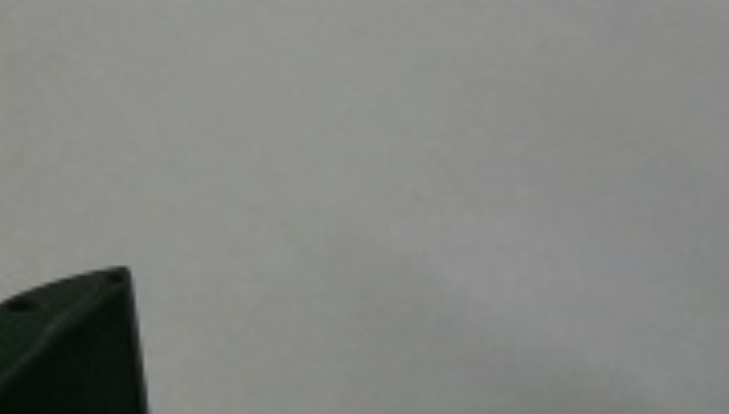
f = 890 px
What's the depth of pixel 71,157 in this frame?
17.8 centimetres
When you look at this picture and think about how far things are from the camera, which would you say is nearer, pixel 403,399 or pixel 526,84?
pixel 403,399
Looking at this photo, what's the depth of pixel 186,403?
14.5 centimetres
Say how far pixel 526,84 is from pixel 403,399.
6.5 centimetres
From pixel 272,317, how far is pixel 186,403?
1.9 centimetres
